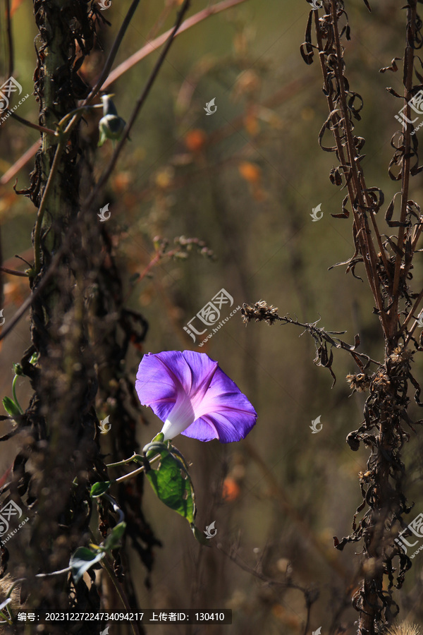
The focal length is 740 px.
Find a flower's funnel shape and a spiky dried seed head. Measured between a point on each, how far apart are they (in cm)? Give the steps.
Flower's funnel shape: at (193, 397), depth: about 33.6 cm
Spiky dried seed head: at (260, 312), depth: about 31.2 cm
Gap in the image plane: about 4.8 cm
Depth gap = 33.6 - 31.2 = 2.4 cm
Distance = sqrt(gap in the image plane^2 + depth gap^2) = sqrt(4.8^2 + 2.4^2) = 5.4 cm
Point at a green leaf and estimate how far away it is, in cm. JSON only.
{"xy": [173, 485], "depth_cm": 29.0}
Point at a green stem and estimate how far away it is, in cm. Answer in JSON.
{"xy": [135, 470], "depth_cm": 29.8}
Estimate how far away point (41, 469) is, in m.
0.257
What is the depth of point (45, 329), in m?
0.295
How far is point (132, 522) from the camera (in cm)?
39.2
